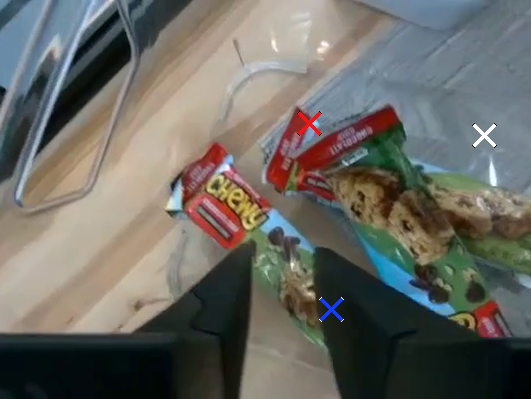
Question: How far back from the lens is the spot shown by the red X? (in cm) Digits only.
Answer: 18.0

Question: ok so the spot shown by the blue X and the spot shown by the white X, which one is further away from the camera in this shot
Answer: spot shown by the white X

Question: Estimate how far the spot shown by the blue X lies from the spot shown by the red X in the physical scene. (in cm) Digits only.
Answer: 11.2

